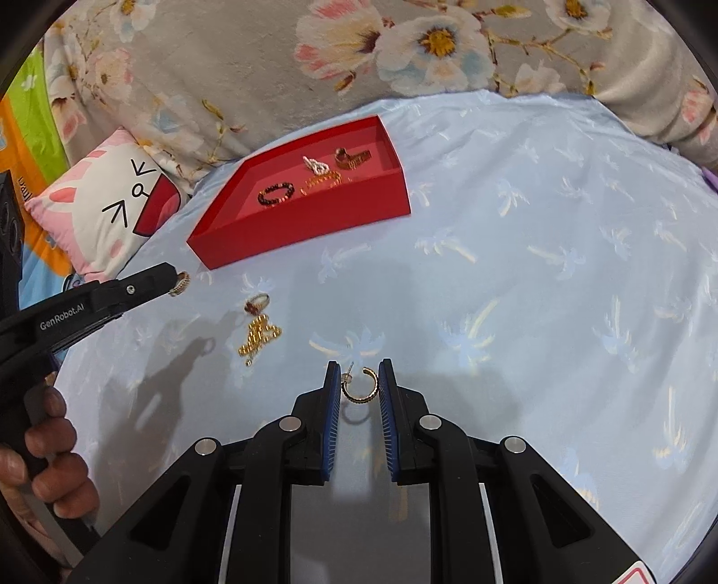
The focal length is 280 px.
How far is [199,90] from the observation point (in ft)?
1.262

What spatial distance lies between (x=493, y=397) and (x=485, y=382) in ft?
0.034

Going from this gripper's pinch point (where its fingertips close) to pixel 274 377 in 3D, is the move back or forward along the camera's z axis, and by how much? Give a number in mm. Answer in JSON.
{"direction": "forward", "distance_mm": 49}

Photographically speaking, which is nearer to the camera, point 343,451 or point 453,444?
point 453,444

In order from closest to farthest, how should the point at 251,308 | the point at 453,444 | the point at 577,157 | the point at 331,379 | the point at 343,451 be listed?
the point at 453,444 < the point at 331,379 < the point at 343,451 < the point at 251,308 < the point at 577,157

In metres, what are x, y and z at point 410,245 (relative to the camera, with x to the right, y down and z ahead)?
(0.042, -0.047, 0.227)

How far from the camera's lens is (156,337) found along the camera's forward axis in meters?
0.250

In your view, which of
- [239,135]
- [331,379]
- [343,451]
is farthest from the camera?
[239,135]

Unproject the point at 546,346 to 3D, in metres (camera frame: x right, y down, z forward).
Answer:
(0.111, 0.026, 0.137)

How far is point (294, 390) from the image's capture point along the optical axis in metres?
0.168

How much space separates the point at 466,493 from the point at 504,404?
92 mm

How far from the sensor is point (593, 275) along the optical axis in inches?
6.04

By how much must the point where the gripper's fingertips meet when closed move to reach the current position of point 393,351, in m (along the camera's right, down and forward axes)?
(0.019, -0.006, 0.039)

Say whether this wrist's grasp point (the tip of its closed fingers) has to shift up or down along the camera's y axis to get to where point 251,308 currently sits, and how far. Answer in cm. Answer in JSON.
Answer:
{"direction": "up", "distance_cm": 3.2}

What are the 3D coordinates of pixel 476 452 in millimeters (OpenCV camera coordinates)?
(35, 45, 70)

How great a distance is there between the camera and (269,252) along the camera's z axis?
0.281m

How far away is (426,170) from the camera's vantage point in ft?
0.993

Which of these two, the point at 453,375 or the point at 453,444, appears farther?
the point at 453,375

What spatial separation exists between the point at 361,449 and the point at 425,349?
0.070 metres

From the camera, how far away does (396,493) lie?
0.114 m

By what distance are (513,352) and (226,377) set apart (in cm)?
19.8

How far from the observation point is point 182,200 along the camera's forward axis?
59.4 cm

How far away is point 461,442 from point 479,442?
0.40 inches

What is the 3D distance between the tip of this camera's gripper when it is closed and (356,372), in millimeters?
37

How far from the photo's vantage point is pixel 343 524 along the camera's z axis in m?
0.108

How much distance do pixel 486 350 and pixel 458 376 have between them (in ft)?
0.076

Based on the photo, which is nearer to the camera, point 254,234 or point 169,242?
point 254,234
